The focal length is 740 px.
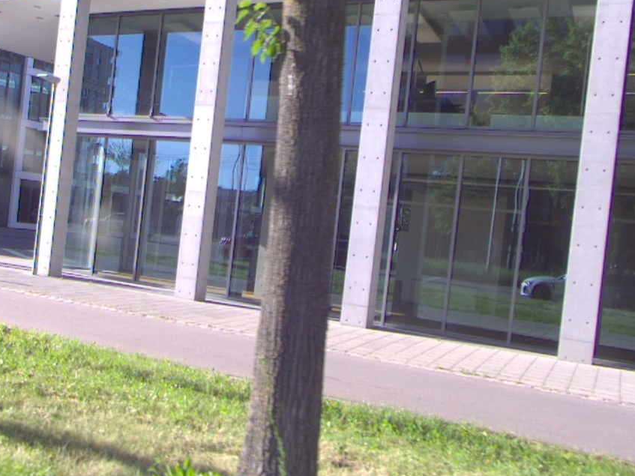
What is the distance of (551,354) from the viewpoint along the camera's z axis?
15.0 meters

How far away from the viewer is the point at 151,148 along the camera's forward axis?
20.5m

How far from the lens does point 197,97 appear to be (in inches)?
620

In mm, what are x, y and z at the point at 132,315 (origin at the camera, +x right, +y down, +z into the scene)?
(-3151, 1282, 12314)

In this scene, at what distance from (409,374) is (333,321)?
7092 mm

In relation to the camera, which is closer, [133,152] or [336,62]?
[336,62]

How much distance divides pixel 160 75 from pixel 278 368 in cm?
1336

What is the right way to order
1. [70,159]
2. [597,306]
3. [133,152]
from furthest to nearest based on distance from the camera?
1. [133,152]
2. [70,159]
3. [597,306]

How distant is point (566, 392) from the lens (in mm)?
10194

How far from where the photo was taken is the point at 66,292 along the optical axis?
1416 centimetres

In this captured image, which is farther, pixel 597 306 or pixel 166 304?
pixel 166 304

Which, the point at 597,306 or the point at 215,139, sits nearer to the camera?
the point at 597,306

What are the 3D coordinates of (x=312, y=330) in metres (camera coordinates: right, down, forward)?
(-0.03, 0.37, 3.17)

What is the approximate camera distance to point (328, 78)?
122 inches

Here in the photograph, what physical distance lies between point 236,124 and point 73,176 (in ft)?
13.8

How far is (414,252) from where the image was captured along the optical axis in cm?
1762

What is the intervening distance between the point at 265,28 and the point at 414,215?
48.6 ft

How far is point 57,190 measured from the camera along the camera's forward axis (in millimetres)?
17072

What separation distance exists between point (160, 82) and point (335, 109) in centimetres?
1853

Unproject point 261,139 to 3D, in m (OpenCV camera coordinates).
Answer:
(-1.32, -2.21, 17.20)

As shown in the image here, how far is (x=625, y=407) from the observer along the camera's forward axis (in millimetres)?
9773

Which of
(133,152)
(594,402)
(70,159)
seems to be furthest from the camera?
(133,152)

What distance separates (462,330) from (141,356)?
9869 mm
